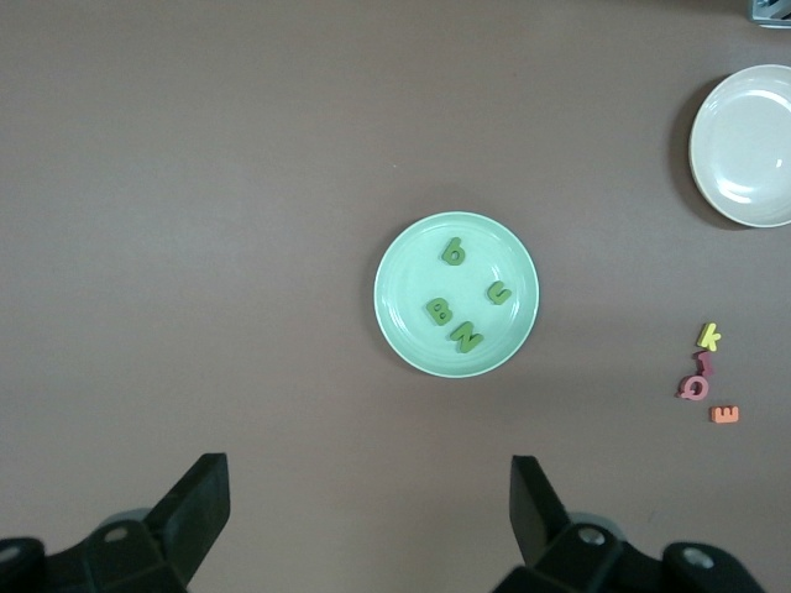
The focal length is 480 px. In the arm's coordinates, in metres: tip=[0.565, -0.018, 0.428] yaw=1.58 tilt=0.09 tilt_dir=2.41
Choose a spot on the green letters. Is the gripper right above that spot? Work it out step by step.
Green letters: pixel (441, 313)
Where the gripper would land: (370, 344)
Offset right in the image ≈ 0.088 m
Offset up in the image ≈ 0.038 m
Image right, in the arm's axes = (cos(yaw), sin(yaw)) = (cos(1.58), sin(1.58)) = (-0.009, 1.000)
Image up, in the arm's axes = (-sin(yaw), cos(yaw)) = (-1.000, -0.009)
Move = offset right · image right + offset up · image up = 0.088 · (-0.009, 1.000) + 0.038 · (-1.000, -0.009) = (-0.039, 0.088) m
New position = tip + move = (0.565, -0.018) + (-0.039, 0.088) = (0.526, 0.070) m
Length of the move = √((-0.039)² + 0.088²) = 0.096 m
Lined up (within 0.02 m)? 0.096 ≥ 0.02, so no
